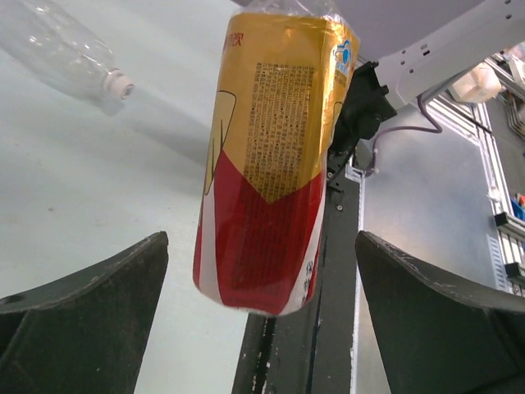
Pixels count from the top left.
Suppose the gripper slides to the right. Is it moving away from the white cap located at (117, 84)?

yes

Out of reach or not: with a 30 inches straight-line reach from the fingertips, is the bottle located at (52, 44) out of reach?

no

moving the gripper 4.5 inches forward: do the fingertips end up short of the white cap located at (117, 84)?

yes

